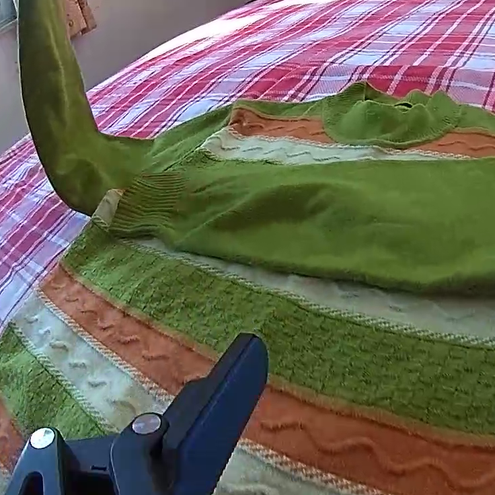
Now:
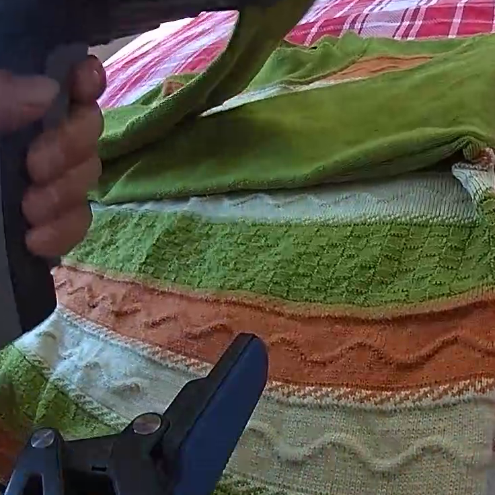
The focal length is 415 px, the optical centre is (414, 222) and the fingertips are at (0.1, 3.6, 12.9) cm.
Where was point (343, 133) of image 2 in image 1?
[462, 236]
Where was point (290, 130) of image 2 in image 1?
[403, 216]
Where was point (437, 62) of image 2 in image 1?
out of view
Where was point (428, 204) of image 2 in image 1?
out of view
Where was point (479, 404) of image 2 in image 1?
out of view
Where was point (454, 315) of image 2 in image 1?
out of view
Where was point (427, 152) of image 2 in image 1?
out of view
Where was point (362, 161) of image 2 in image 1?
[494, 280]
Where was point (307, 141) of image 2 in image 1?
[424, 237]
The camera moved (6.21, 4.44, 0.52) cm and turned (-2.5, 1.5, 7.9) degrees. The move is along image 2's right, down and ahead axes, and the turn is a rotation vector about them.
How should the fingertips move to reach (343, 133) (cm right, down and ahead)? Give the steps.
Same point in image 1: (462, 236)
Lens distortion: small
Without the rotation = (462, 236) rotated by (2.5, -1.5, -7.9) degrees = (451, 212)
Shift in x = 451 - 343 = 108 px
Pixels from centre = 451 - 414 = 37 px
Depth = (focal length * move right - pixels from centre * move ahead) / shift = (415 * 6.21 - 37 * 0.52) / 108 = (2577.15 - 19.24) / 108 = 2557.91 / 108 = 23.7 cm
Right of the camera: about -4.2 cm
Down from the camera: about -5.2 cm
Offset = (right, down, depth) - fingertips = (-4.2, -5.2, 23.7) - (0.1, 3.6, 12.9) = (-4.3, -8.8, 10.8) cm
Between the fingers? no
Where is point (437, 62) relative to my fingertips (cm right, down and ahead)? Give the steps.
Same point in image 1: out of view, so can't triangulate
Depth: about 28.7 cm
Right of the camera: about 1.7 cm
Down from the camera: about -11.8 cm
Offset = (right, down, depth) - fingertips = (1.7, -11.8, 28.7) - (0.1, 3.6, 12.9) = (1.6, -15.4, 15.8) cm
Between the fingers? no
